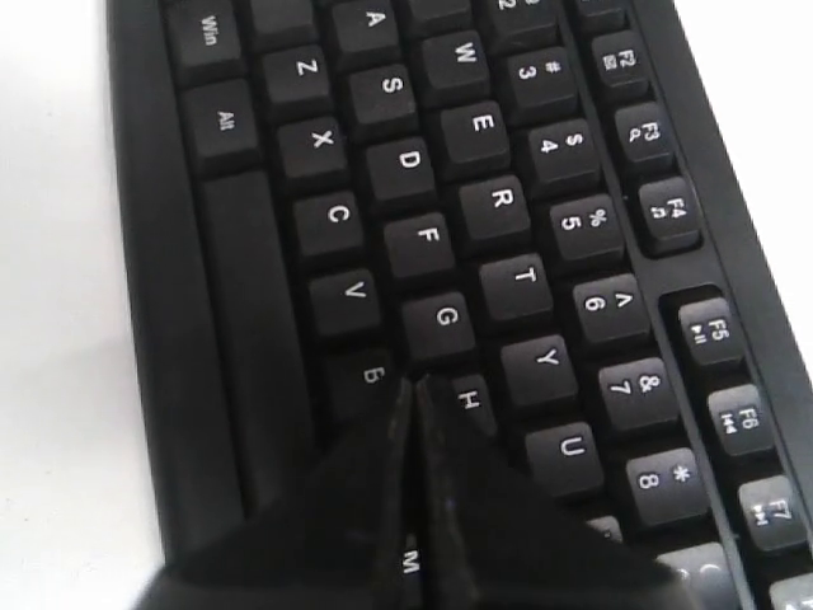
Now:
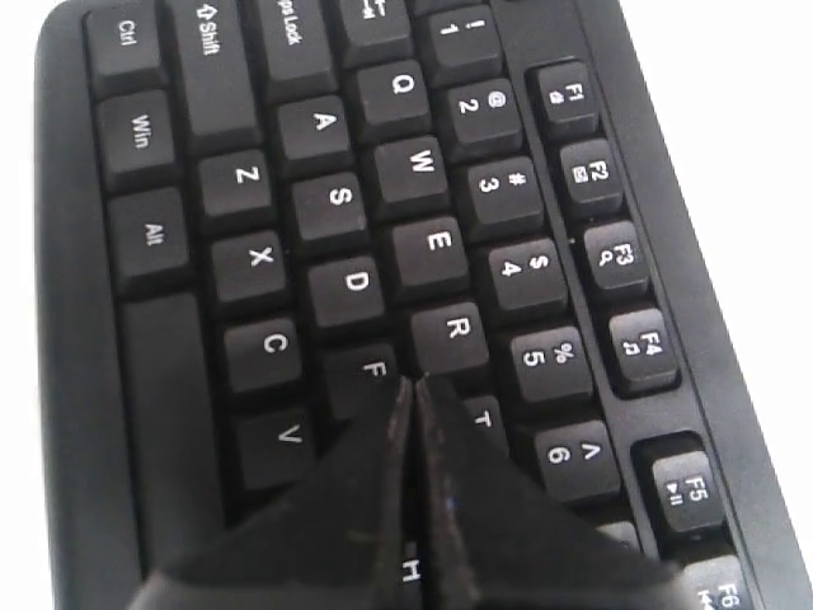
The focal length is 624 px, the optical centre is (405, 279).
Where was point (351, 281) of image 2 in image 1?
[404, 160]
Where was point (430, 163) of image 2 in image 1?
[473, 54]
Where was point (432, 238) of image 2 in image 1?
[477, 120]
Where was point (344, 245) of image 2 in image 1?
[397, 130]
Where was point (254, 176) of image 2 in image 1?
[314, 68]
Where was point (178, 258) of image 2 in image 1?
[249, 140]
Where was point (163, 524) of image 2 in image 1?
[246, 369]
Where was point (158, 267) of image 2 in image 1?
[231, 150]
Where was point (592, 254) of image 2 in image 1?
[622, 132]
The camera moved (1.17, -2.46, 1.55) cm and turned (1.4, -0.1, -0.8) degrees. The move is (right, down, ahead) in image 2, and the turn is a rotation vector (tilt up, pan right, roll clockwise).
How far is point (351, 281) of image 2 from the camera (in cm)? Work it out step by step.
In image 1: (404, 160)
Lens distortion: small
With the camera's turn undone = (404, 160) rotated by (-1.4, 0.1, 0.8) degrees = (407, 176)
Parallax in y = 176 - 281 = -105 px
Pixels from centre = 176 - 279 = -103 px
Depth = (focal length * move down - pixels from centre * move ahead) / parallax = (624 * (-2.46) - (-103) * 1.55) / (-105) = (-1535.04 - (-159.65)) / (-105) = -1375.39 / (-105) = 13.1 cm
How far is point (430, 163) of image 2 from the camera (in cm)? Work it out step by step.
In image 1: (473, 54)
Lens distortion: small
With the camera's turn undone = (473, 54) rotated by (-1.4, 0.1, 0.8) degrees = (477, 72)
Parallax in y = 72 - 163 = -91 px
Pixels from centre = 72 - 279 = -207 px
Depth = (focal length * move down - pixels from centre * move ahead) / parallax = (624 * (-2.46) - (-207) * 1.55) / (-91) = (-1535.04 - (-320.85)) / (-91) = -1214.19 / (-91) = 13.3 cm
